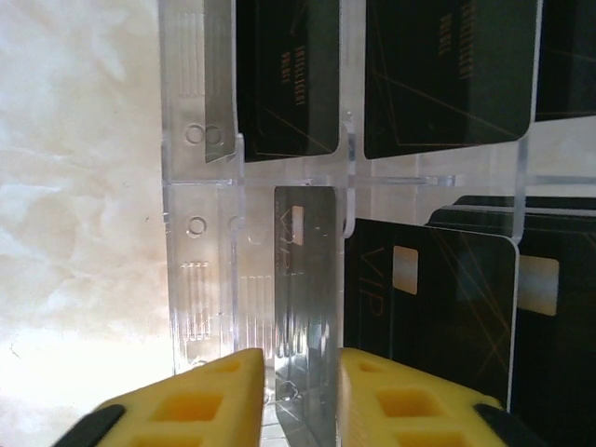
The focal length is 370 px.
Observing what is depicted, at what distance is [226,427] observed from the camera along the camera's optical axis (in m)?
0.058

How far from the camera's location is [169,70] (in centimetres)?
14.3

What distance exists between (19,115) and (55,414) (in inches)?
4.77

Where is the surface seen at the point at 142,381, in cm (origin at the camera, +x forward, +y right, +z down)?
(15.5, -6.6, 6.5)

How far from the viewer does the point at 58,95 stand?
13.8 cm

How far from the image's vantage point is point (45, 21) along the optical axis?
135mm

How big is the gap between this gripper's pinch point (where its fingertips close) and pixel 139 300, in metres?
0.088

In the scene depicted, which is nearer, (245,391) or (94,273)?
(245,391)

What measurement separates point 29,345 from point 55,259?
0.037m

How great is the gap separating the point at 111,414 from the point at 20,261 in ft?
0.373

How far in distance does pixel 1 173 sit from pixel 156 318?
8.1cm

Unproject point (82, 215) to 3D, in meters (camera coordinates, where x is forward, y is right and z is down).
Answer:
(0.144, -0.086, -0.005)

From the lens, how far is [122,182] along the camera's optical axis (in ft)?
0.476

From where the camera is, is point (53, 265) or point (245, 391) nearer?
point (245, 391)

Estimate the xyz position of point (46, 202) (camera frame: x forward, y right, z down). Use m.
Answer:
(0.142, -0.099, -0.010)

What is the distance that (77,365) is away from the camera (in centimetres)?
15.0

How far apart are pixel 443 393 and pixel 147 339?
126mm

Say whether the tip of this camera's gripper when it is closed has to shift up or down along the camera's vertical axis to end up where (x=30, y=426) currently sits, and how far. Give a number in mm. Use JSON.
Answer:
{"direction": "down", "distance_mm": 47}

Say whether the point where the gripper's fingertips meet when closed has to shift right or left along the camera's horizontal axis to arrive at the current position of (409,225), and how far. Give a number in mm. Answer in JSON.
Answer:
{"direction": "right", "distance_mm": 26}

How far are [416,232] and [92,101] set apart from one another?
0.131 meters

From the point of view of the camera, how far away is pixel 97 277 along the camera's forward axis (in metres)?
0.148

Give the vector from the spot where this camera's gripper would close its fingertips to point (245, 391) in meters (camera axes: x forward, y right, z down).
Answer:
(-0.024, -0.011, -0.004)

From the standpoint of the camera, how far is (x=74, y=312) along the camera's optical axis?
0.485 feet

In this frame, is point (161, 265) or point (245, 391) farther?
point (161, 265)

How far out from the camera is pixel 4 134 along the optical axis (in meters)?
0.137
